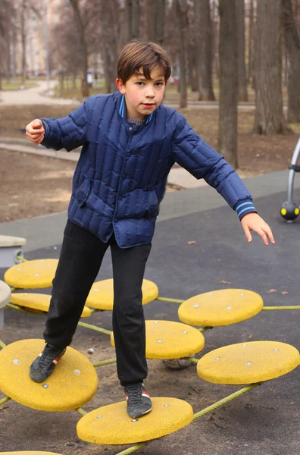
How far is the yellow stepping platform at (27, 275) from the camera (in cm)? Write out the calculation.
Endpoints: (4, 274), (55, 272)
Actual size ~ 36.1 cm
Size in the image = sqrt((55 - 4)**2 + (274 - 272)**2) = 51 px
Focal length ~ 700 px
Depth = focal length * actual size / size in the image = 700 * 36.1 / 51 = 495.5 cm
